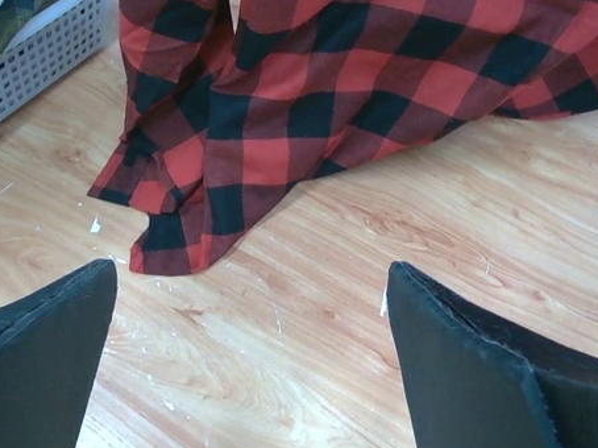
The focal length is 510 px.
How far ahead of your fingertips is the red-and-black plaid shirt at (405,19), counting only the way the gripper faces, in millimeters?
Something like 275 millimeters.
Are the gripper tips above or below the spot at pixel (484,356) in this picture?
The gripper tips appear above the spot at pixel (484,356) in the picture.
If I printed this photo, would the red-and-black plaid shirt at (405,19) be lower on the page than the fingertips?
No.
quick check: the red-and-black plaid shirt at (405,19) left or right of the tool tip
From what I can see, right.
